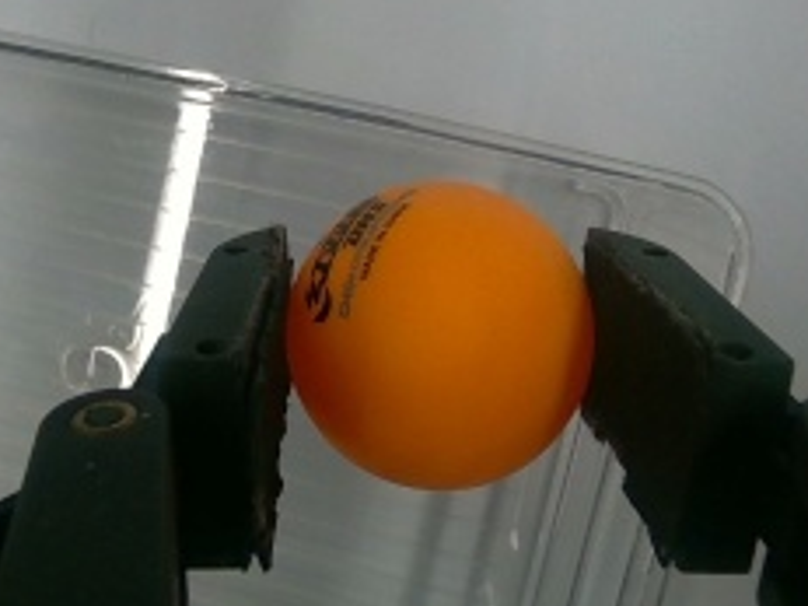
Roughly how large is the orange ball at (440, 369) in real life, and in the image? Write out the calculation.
Actual span ~ 3.4 cm
Edges: (440, 183), (440, 488)
Apparent span = 488 - 183 = 305 px
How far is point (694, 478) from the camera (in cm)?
6.8
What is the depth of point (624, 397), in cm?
8.1
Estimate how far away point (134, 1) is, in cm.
19.7
